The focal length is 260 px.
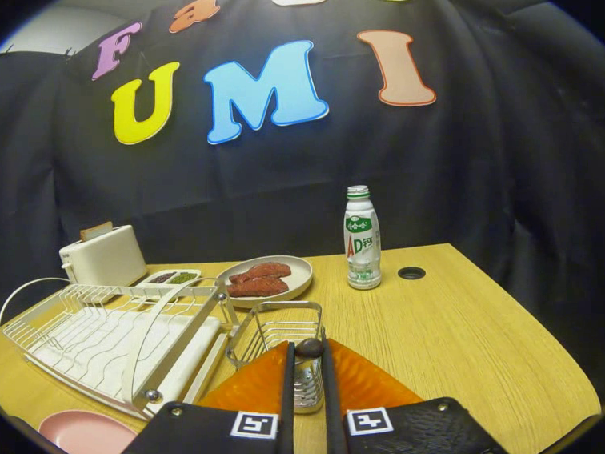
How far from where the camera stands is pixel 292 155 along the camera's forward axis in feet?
2.050

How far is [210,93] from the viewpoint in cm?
62.4

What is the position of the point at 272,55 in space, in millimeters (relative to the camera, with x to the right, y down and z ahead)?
(-82, -535, 561)

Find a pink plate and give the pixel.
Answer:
(87, 435)

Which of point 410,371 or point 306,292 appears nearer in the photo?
point 410,371

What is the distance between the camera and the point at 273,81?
58.0 centimetres

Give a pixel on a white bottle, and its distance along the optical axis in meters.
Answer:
[362, 240], 0.417 meters

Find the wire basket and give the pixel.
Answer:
[274,325]

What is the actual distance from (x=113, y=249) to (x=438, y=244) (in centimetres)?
82.4

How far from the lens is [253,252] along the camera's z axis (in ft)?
2.326

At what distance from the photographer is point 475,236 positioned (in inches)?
24.50

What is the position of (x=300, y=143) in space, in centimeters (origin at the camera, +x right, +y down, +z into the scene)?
(-0.5, -23.4, 61.3)

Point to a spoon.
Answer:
(309, 352)

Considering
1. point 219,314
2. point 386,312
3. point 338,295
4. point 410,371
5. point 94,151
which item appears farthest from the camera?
point 94,151

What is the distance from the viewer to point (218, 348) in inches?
11.90

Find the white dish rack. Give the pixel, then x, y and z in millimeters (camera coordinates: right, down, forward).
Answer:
[113,335], at (-323, 203, 320)

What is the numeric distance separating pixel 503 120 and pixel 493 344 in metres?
0.671

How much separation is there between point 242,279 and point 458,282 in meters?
0.421

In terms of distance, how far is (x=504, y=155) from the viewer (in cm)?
54.9

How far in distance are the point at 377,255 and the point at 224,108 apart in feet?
1.911

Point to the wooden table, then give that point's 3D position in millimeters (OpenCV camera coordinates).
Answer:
[473, 343], at (208, 158, 238)

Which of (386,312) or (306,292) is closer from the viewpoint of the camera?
(386,312)

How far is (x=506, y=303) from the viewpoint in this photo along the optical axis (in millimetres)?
294
